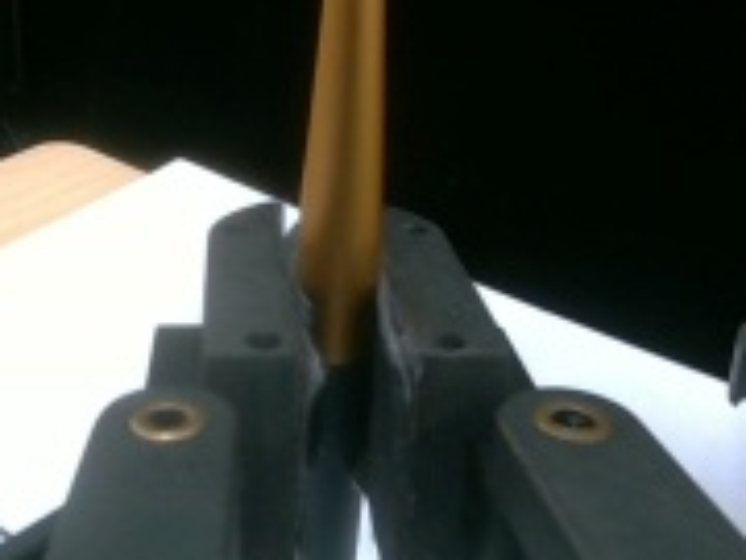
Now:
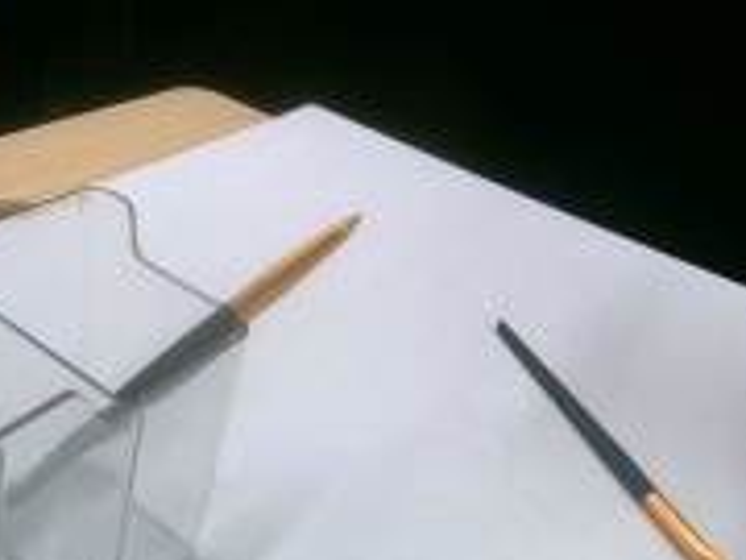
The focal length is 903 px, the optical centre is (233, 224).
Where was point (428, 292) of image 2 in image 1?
hidden
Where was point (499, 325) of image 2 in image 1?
hidden
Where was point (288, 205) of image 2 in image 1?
[145, 289]
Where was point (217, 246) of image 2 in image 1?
[64, 350]
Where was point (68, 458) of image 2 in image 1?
out of view
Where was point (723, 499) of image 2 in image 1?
out of view
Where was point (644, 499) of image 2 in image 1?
out of view
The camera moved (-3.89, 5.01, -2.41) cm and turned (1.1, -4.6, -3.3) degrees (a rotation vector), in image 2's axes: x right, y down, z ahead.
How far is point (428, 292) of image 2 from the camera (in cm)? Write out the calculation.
In image 1: hidden, so can't triangulate
Depth by eye: about 43.2 cm
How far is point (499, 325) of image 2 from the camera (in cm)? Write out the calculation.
In image 1: hidden, so can't triangulate
Depth by eye: about 41.0 cm
